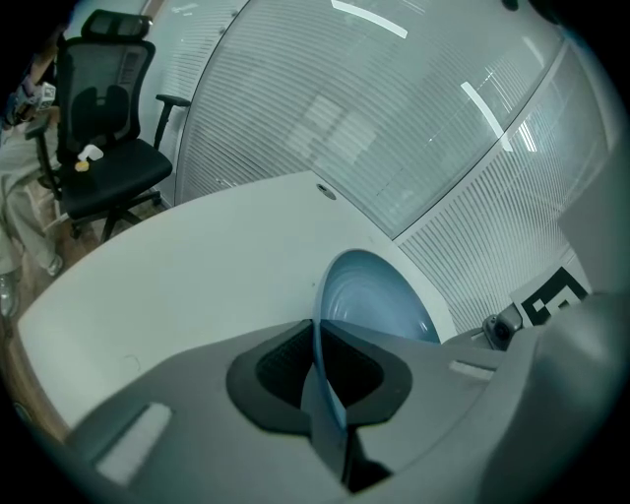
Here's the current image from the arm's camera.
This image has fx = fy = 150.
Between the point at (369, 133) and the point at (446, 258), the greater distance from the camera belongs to the point at (446, 258).
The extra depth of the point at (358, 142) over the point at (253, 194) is 0.21 metres.
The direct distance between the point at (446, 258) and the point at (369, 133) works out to 0.56 metres.
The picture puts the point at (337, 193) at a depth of 0.45 metres.
